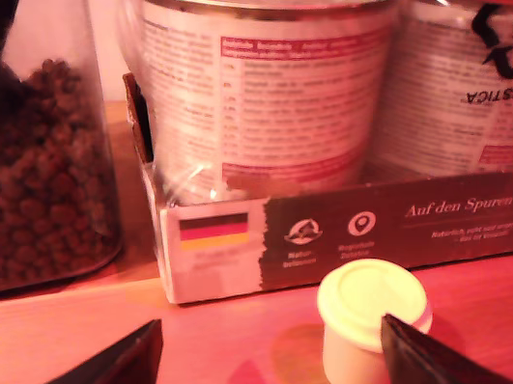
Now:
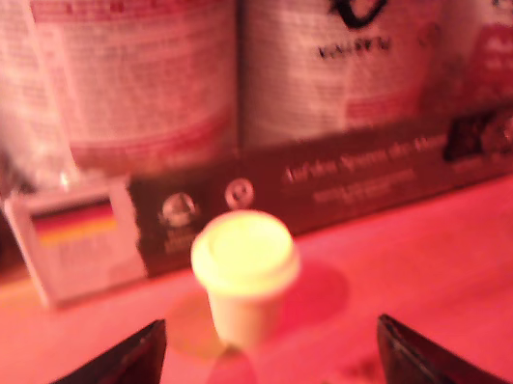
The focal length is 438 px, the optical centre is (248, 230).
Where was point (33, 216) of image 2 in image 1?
[181, 225]
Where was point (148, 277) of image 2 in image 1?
[262, 292]
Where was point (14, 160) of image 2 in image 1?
[169, 172]
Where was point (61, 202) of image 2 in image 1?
[207, 216]
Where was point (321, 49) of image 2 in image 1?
[469, 95]
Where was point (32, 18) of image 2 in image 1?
[219, 52]
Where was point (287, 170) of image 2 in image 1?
[412, 207]
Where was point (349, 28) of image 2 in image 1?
[501, 78]
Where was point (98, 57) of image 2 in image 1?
[268, 91]
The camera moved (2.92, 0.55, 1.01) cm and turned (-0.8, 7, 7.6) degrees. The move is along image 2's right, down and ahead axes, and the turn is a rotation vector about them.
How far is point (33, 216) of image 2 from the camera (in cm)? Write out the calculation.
Match in image 1: (181, 225)
Lens distortion: small
Without the rotation = (181, 225) rotated by (0.8, -7, -7.6) degrees = (125, 231)
Parallax in x = 125 − 33 = 92 px
Pixels from centre = 125 − 248 = -123 px
Depth = (focal length × move right − pixels from centre × move ahead) ÷ parallax = (438 × 2.92 − (-123) × 1.01) ÷ 92 = (1278.96 − (-124.23)) ÷ 92 = 1403.19 ÷ 92 = 15.3 cm
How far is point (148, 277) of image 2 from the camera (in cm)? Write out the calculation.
Match in image 1: (262, 292)
Lens distortion: small
Without the rotation = (262, 292) rotated by (0.8, -7, -7.6) degrees = (216, 287)
Parallax in x = 216 − 148 = 68 px
Pixels from centre = 216 − 248 = -32 px
Depth = (focal length × move right − pixels from centre × move ahead) ÷ parallax = (438 × 2.92 − (-32) × 1.01) ÷ 68 = (1278.96 − (-32.32)) ÷ 68 = 1311.28 ÷ 68 = 19.3 cm
